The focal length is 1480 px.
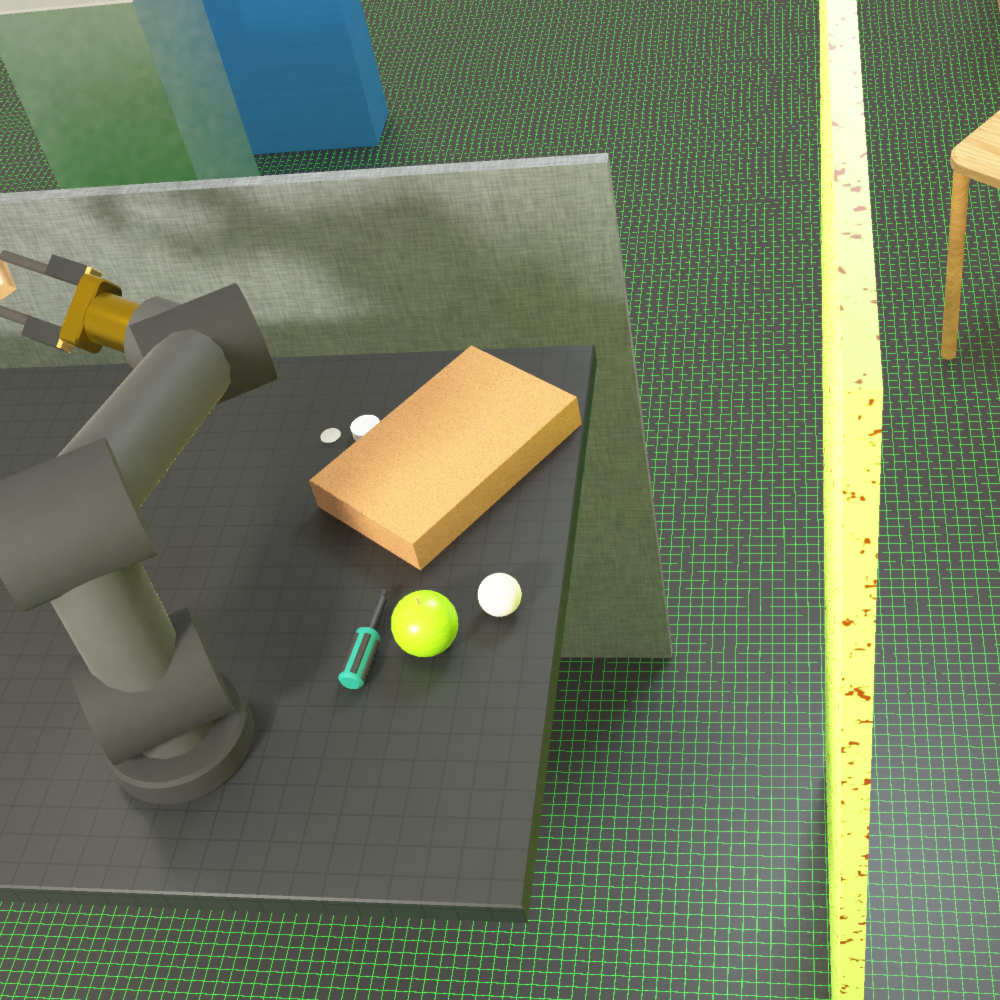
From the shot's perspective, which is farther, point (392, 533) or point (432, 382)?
point (432, 382)

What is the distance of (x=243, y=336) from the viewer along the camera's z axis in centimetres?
146.6

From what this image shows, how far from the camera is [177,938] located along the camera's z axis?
2.28 meters

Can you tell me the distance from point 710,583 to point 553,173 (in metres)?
1.00

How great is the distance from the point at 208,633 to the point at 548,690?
1.202 feet

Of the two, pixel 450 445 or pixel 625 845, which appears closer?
pixel 450 445

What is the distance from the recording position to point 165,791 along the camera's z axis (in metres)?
1.35

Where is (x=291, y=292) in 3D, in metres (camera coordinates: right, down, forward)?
(-0.283, -0.282, 2.005)

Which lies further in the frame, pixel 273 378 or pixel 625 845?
pixel 625 845

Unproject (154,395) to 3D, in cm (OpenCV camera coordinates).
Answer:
(-31.4, -9.5, 134.4)

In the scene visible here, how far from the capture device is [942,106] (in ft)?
11.35

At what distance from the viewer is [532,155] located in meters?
3.60

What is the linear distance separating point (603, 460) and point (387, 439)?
62.5cm

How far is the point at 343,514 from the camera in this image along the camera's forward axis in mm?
1574

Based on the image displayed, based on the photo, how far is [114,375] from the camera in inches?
72.02

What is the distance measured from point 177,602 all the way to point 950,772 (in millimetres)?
1289

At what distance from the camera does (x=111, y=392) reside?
5.929 ft
